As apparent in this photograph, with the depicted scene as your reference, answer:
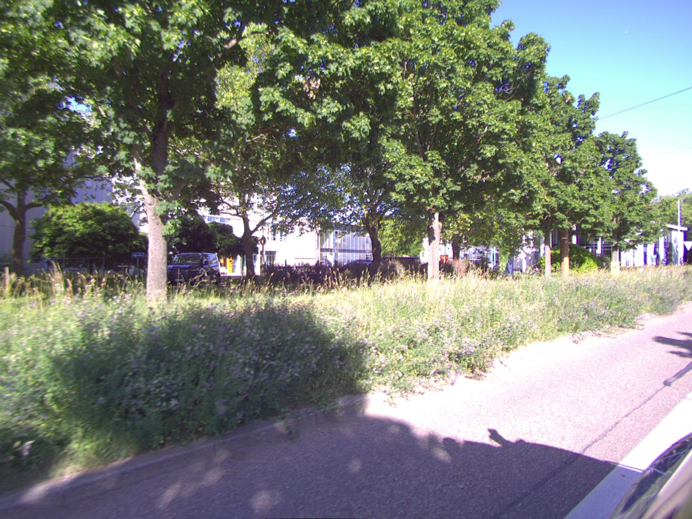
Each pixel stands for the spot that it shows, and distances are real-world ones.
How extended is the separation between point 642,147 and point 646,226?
581 cm

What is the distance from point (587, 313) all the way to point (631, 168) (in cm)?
2939

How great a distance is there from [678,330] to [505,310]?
460 centimetres

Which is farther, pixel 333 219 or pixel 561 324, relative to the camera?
pixel 333 219

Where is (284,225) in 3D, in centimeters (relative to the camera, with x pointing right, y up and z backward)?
(-484, 253, -3342)

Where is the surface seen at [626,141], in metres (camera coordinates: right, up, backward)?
(21.41, 8.76, -34.47)

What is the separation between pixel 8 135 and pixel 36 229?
22068 millimetres

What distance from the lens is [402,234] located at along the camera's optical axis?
39775mm

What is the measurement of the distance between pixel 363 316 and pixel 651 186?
1382 inches

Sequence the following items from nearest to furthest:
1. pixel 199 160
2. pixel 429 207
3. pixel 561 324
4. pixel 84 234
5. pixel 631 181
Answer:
1. pixel 561 324
2. pixel 199 160
3. pixel 429 207
4. pixel 84 234
5. pixel 631 181

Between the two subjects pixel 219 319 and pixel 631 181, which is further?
pixel 631 181

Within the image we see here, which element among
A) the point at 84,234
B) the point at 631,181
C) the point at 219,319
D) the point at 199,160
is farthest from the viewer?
the point at 631,181

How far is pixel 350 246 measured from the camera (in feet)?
245

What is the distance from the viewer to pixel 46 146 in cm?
958

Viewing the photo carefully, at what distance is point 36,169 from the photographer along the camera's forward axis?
34.5 feet

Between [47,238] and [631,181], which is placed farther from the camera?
[631,181]

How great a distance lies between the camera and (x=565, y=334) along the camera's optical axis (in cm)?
798

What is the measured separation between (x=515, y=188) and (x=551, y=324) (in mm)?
10401

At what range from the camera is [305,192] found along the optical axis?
81.2 feet

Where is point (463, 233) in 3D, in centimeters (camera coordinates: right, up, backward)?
(1089, 234, -4092)

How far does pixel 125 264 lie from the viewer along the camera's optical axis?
1890cm

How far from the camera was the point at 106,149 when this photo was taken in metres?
11.4

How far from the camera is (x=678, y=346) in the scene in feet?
25.0
